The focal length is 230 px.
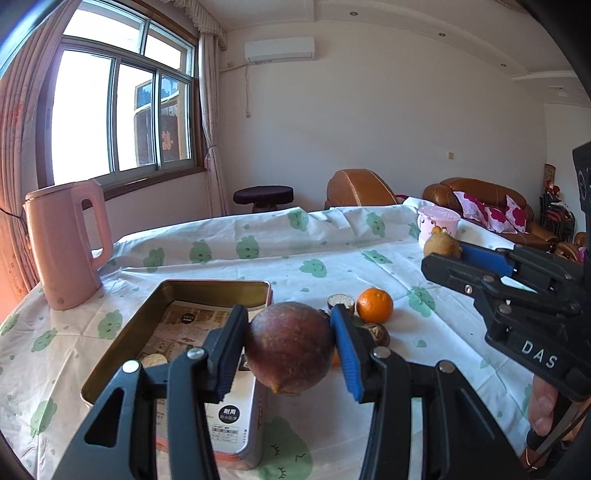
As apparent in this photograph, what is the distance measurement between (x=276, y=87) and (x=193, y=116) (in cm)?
96.4

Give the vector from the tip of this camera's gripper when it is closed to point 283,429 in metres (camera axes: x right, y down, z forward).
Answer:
(-0.004, 0.105, 0.008)

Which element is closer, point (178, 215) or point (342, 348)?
point (342, 348)

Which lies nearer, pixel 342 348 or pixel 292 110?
pixel 342 348

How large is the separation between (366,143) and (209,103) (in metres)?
1.739

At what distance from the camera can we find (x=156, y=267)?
1.209 ft

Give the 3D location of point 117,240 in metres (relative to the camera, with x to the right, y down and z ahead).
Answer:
(-1.036, -0.073, 1.072)

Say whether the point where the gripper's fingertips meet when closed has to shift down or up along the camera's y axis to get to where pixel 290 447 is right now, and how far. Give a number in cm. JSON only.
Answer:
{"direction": "down", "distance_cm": 11.2}

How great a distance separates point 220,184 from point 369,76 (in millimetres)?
2105

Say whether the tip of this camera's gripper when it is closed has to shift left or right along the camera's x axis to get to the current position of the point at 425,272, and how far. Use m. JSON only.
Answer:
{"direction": "right", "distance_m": 0.089}

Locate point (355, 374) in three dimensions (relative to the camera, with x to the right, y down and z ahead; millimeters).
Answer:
(24, 44, 70)

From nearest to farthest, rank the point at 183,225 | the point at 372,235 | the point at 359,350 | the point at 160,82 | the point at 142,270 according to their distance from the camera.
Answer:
the point at 359,350 < the point at 142,270 < the point at 183,225 < the point at 372,235 < the point at 160,82

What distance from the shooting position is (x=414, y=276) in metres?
0.334

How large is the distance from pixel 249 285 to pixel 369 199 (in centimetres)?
121.2

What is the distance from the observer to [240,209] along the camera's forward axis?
7.986 feet

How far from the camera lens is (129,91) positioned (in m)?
1.006

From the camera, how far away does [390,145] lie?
2.188 m

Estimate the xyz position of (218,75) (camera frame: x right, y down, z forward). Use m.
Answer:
(-0.799, -2.004, 1.872)

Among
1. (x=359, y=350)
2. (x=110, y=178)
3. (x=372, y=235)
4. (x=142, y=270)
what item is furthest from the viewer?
(x=110, y=178)

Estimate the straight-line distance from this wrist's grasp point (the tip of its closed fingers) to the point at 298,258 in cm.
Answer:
28.6

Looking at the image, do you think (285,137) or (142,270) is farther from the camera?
(285,137)

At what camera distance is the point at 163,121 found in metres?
1.525

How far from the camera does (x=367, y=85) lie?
75.52 inches

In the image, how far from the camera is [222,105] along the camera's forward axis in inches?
84.09

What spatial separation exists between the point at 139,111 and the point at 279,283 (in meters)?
1.820

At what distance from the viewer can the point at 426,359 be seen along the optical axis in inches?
7.36

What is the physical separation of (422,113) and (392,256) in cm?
265.6
